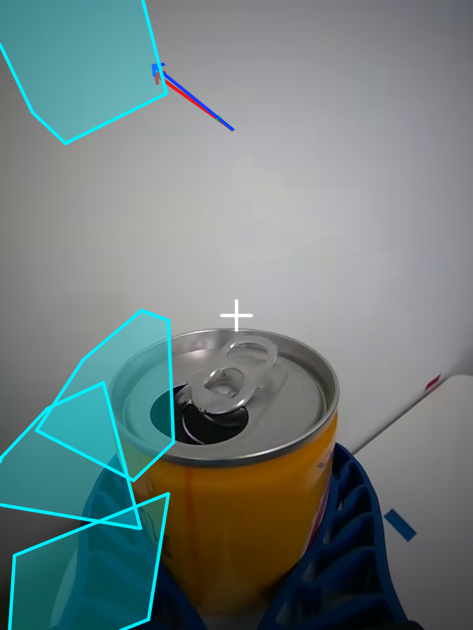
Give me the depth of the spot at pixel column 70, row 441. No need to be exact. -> 9 inches
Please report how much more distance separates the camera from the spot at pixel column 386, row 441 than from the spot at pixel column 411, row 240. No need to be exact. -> 9 inches
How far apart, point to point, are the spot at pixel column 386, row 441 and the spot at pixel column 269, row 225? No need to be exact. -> 18 inches
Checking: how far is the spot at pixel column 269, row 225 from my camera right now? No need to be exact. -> 10 inches
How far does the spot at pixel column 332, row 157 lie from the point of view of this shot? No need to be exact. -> 10 inches
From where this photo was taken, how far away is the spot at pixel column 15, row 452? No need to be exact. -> 8 inches
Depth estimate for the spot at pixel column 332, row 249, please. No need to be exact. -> 12 inches
